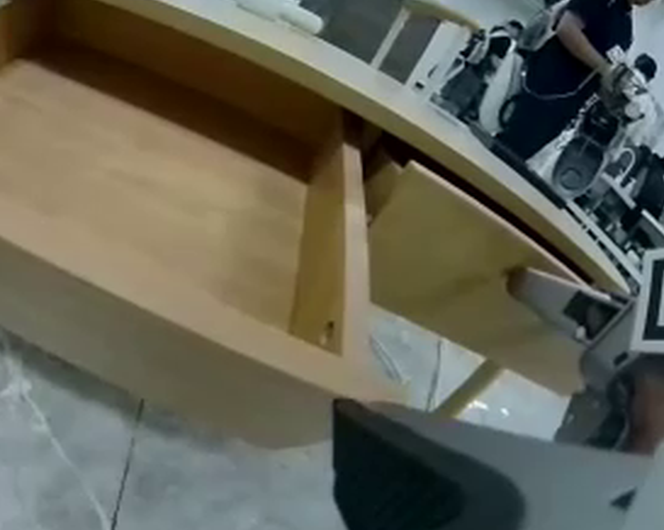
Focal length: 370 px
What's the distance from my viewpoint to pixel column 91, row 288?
About 10.5 centimetres.

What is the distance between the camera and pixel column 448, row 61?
About 89.7 centimetres.

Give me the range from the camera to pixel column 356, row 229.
About 23.9 centimetres.

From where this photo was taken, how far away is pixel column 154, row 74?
About 32.8 centimetres.

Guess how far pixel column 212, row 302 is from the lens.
About 12.8 centimetres.

